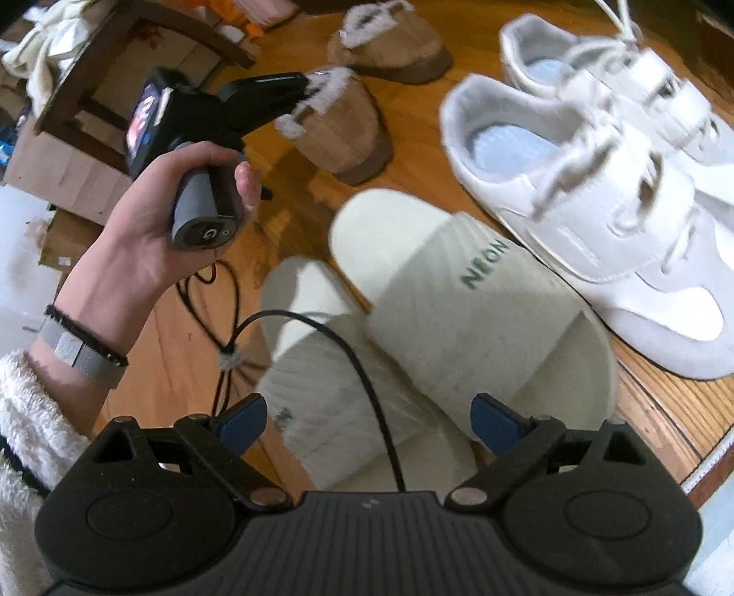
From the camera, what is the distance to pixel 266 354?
33.3 centimetres

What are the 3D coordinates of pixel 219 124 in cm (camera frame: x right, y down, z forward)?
(-11.8, -15.2, 21.6)

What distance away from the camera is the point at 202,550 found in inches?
1.56

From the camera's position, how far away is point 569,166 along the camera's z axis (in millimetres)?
119

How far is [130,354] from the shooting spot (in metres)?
0.579

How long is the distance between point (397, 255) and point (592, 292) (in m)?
0.135

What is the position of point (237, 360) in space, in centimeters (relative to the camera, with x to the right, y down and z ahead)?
(-14.7, 4.4, 35.7)

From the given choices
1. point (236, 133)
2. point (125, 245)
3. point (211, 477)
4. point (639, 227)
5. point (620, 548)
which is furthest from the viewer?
point (236, 133)

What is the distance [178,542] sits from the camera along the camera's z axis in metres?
0.040

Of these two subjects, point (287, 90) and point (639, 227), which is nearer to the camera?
point (639, 227)

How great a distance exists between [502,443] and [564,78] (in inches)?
8.27

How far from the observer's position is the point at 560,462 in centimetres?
7.6

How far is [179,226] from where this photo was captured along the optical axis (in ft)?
0.548

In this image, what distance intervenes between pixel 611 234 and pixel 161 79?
303 millimetres

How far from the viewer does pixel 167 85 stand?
6.71 inches

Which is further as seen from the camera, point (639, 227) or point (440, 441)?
point (440, 441)

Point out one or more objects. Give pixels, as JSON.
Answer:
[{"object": "wooden table leg", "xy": [87, 77]}, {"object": "black cable", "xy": [348, 353]}]

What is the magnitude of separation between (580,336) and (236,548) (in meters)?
0.168
